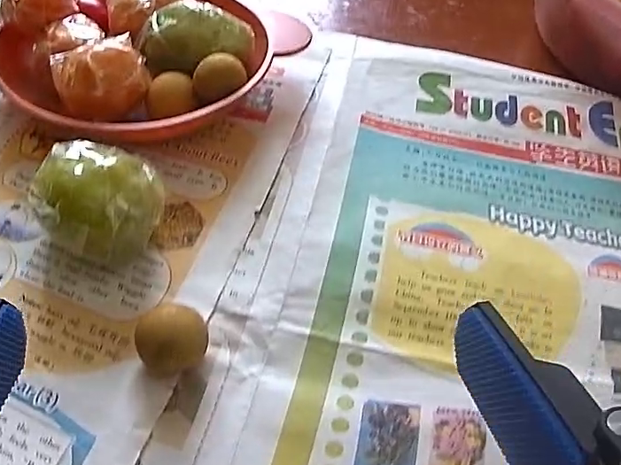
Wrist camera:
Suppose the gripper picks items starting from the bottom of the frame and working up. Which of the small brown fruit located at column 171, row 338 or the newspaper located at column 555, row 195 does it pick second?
The newspaper.
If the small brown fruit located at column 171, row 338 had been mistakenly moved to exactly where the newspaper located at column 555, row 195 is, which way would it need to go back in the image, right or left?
Left.
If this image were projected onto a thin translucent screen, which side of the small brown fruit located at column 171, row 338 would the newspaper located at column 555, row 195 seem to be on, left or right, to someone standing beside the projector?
Right.
